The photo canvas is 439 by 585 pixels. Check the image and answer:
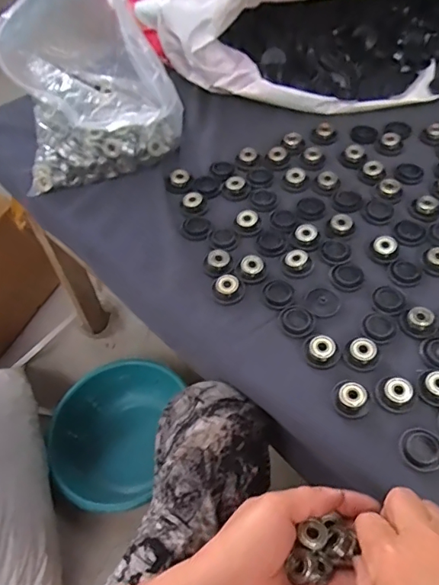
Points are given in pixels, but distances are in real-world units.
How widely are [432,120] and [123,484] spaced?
0.759 m

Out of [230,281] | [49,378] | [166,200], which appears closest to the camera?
[230,281]

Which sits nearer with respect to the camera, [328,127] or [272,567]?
[272,567]

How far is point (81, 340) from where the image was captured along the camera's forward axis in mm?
1054

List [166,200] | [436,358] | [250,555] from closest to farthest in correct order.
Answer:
[250,555] < [436,358] < [166,200]

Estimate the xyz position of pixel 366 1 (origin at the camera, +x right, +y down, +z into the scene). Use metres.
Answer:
(0.216, -0.425, 0.725)

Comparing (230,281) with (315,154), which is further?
(315,154)

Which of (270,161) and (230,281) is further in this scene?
(270,161)

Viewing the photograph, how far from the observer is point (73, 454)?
2.875 feet

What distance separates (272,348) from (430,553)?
22.0 centimetres

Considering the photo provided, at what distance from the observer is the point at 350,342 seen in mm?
433

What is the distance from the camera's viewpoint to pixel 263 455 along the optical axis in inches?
18.73

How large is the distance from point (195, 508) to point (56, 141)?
443 mm

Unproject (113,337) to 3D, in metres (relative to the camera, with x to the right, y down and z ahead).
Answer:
(-0.230, 0.099, 1.052)

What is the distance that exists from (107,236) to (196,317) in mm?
146

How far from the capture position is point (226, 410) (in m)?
0.464

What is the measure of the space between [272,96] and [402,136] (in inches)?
6.90

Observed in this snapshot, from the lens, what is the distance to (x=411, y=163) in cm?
59.0

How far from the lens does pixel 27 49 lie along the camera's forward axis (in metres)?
0.613

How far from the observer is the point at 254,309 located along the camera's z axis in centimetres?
47.0

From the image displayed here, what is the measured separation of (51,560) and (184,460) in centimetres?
38.0

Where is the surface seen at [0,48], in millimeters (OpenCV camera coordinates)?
(-239, -266, 541)

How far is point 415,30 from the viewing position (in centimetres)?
72.7
